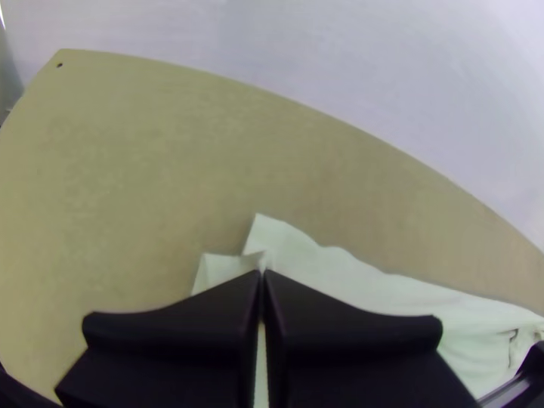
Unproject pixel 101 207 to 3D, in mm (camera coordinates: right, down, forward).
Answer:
(-113, 2, 148)

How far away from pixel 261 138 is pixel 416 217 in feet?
0.539

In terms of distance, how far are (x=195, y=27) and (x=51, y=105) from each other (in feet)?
0.680

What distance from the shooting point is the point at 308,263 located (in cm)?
17.6

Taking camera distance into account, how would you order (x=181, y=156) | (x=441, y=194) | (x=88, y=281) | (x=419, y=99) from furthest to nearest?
(x=419, y=99)
(x=441, y=194)
(x=181, y=156)
(x=88, y=281)

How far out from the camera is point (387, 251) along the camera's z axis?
20.2cm

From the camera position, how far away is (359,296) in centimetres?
18.0

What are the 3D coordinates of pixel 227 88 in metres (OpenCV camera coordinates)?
(-0.038, -0.101, 0.208)

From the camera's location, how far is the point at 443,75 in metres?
0.250

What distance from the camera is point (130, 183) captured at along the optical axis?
159 millimetres

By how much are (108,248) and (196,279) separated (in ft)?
0.202

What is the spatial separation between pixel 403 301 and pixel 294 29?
0.309m

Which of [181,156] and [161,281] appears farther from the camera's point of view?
[181,156]

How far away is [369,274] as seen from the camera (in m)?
0.188

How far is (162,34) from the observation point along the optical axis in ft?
0.924

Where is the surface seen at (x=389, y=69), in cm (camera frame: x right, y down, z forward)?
(15.0, -17.0, 27.4)

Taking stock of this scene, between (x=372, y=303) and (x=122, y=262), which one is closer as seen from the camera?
(x=122, y=262)

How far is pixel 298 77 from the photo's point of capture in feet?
1.058

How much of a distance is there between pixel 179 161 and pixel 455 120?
375mm

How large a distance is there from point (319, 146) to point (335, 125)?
0.034m

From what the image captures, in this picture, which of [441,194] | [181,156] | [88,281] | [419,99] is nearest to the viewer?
[88,281]

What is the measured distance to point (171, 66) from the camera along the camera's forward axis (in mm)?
201

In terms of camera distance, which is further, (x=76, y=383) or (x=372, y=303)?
(x=372, y=303)
